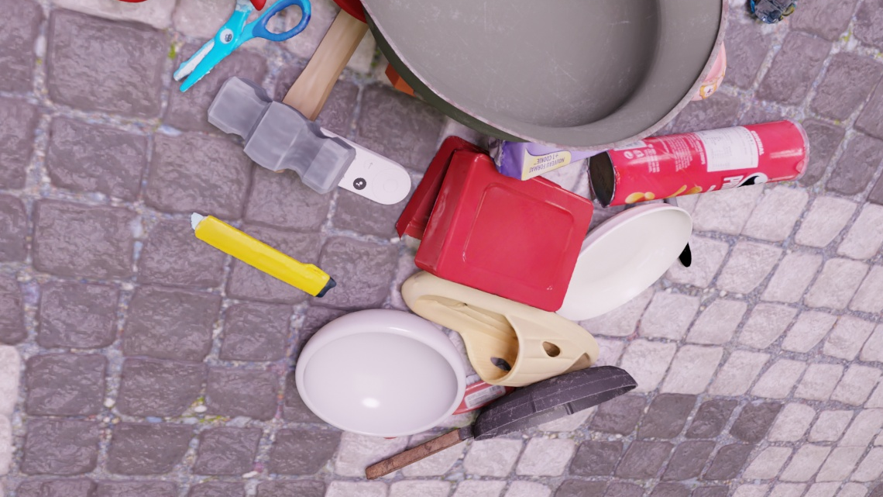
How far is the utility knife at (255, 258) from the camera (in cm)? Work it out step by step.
Opposite edges: (190, 221), (331, 288)
Physical size parallel to the image plane ≈ 15.3 cm
Size in the image = √((331 − 190)² + (288 − 221)²) = 156 px
Focal length ≈ 710 px
Distance from the camera = focal length × physical size ÷ size in the image = 710 × 15.3 ÷ 156 = 69.6 cm
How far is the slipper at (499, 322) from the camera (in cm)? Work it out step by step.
Opposite edges: (401, 293), (598, 357)
Physical size parallel to the image plane ≈ 22.7 cm
Size in the image = √((598 − 401)² + (357 − 293)²) = 207 px
Distance from the camera = focal length × physical size ÷ size in the image = 710 × 22.7 ÷ 207 = 77.9 cm
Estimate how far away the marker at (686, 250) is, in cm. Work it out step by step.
Opposite edges: (669, 197), (688, 267)
Physical size parallel to the image plane ≈ 8.5 cm
Size in the image = √((688 − 669)² + (267 − 197)²) = 73 px
Distance from the camera = focal length × physical size ÷ size in the image = 710 × 8.5 ÷ 73 = 82.7 cm
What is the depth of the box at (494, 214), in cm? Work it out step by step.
Opposite edges: (414, 191), (574, 267)
Physical size parallel to the image plane ≈ 17.6 cm
Size in the image = √((574 − 414)² + (267 − 191)²) = 177 px
Distance from the camera = focal length × physical size ÷ size in the image = 710 × 17.6 ÷ 177 = 70.6 cm
